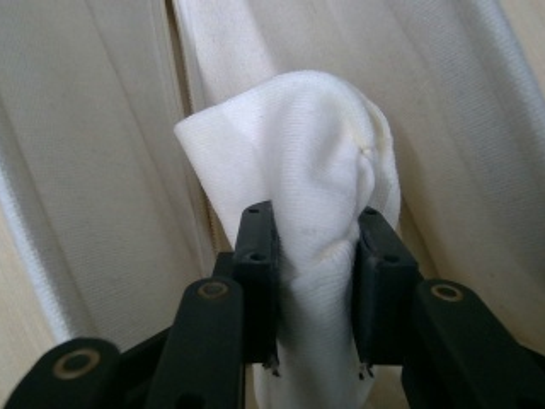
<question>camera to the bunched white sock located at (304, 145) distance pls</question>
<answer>8.7 cm.</answer>
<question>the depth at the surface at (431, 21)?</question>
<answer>8.3 cm.</answer>
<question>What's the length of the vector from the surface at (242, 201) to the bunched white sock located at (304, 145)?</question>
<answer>2.6 cm.</answer>
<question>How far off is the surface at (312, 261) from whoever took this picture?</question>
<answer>8.3 cm.</answer>
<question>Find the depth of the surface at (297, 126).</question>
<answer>8.8 cm.</answer>
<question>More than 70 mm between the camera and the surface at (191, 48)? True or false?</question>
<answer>True.</answer>
